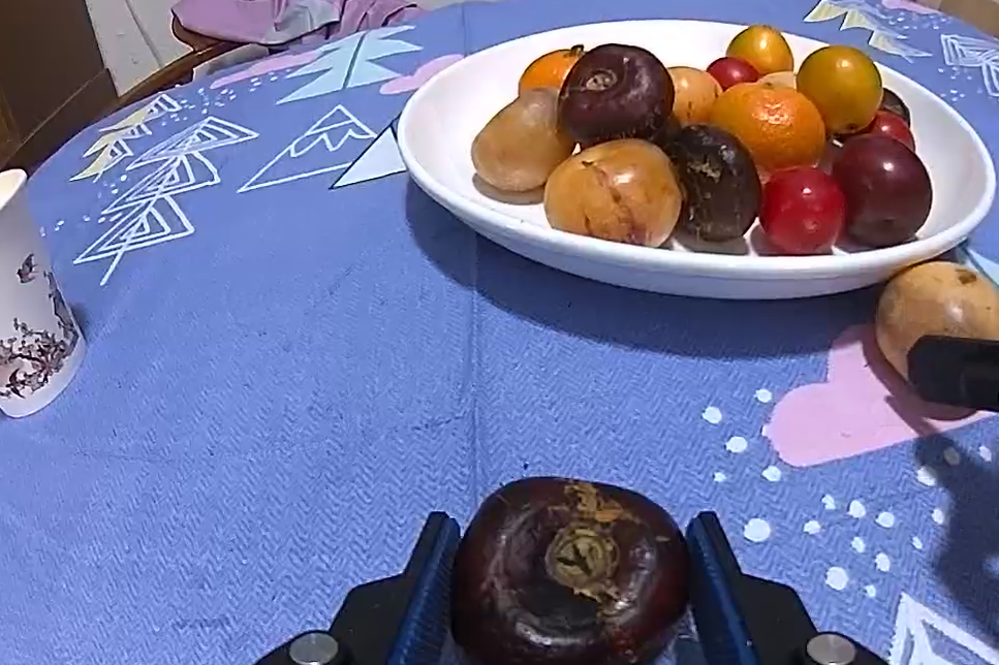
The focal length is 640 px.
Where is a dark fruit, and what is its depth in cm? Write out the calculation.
Pixel: (570, 576)
Endpoints: (453, 594), (686, 594)
Apparent size = 686 − 453 = 233 px
Actual size ≈ 4.1 cm
Depth = focal length × actual size ÷ apparent size = 640 × 4.1 ÷ 233 = 11.3 cm
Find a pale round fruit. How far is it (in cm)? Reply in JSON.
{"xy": [932, 296], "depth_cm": 16.0}
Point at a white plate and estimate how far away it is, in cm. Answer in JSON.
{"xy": [438, 124], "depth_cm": 26.2}
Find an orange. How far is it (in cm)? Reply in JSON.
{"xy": [777, 124], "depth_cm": 21.9}
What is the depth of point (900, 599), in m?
0.134
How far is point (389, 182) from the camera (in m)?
0.283
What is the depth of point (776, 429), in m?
0.173
